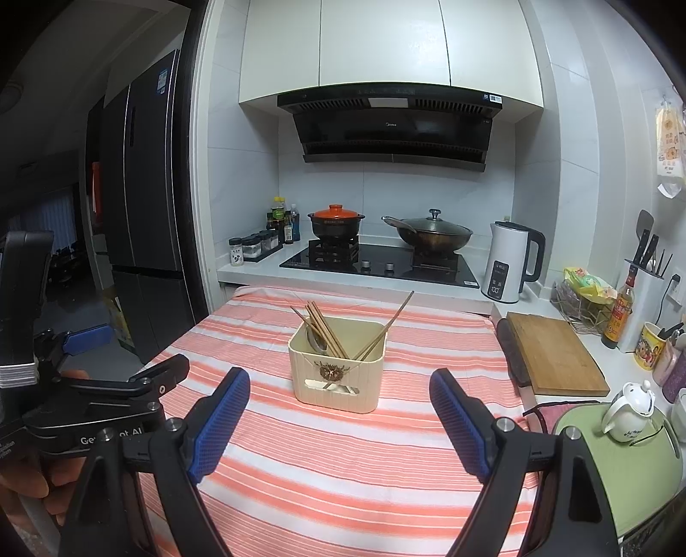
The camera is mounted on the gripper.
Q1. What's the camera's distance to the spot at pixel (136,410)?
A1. 9.5 centimeters

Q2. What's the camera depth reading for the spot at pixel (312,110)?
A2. 93.9 centimeters

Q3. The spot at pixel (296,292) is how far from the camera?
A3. 86.2 centimeters

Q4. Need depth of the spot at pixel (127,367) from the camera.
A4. 146.7 centimeters

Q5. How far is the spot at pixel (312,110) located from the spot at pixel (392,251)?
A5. 75.0 centimeters

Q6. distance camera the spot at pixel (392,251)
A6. 120.0 centimeters

